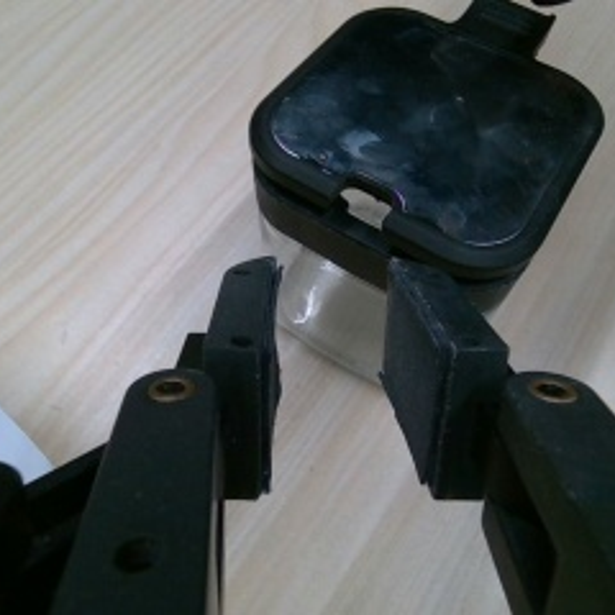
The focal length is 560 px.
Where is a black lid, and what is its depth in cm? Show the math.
Position in the image: (424, 116)
Edges: (316, 53), (568, 191)
Size in pixels = sqrt((568 - 316)^2 + (191 - 53)^2) = 287 px
True size: about 7.1 cm
Depth = focal length * true size / size in pixels = 560 * 7.1 / 287 = 13.9 cm
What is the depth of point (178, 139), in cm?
25.2
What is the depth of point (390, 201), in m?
0.123
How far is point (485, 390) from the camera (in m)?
0.079
